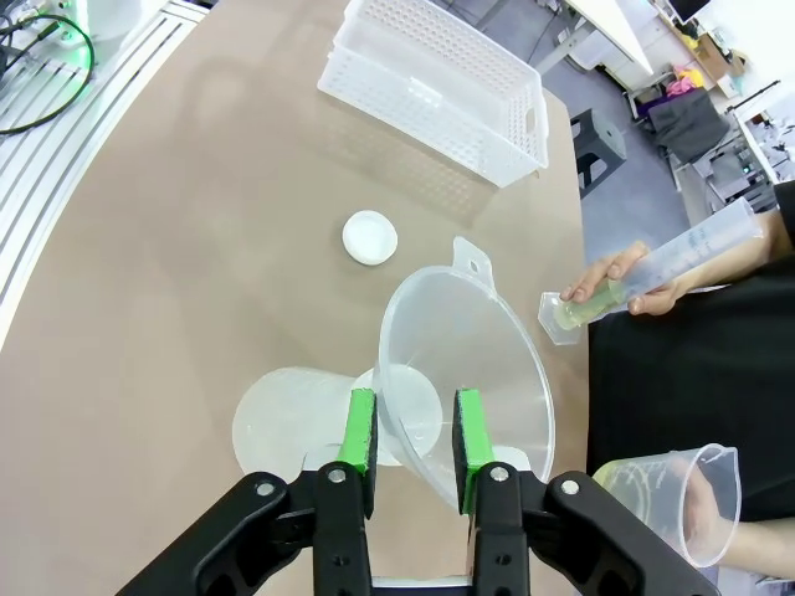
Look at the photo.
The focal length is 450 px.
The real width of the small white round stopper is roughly 5 cm.
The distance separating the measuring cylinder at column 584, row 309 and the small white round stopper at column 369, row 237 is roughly 25 cm.
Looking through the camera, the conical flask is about 34 cm away.
